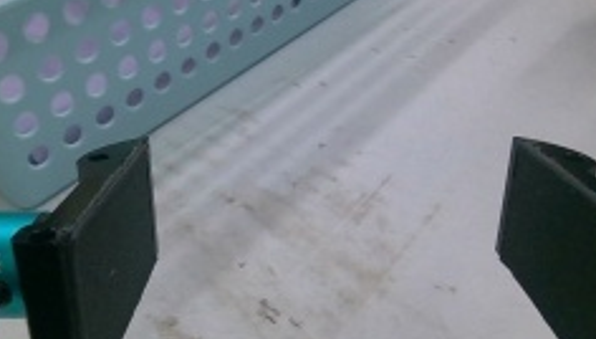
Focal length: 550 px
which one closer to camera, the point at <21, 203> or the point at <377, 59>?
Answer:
The point at <21, 203> is nearer the lens.
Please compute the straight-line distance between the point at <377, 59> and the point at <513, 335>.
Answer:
Best guess: 6.5 inches.
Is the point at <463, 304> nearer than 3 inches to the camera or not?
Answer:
no
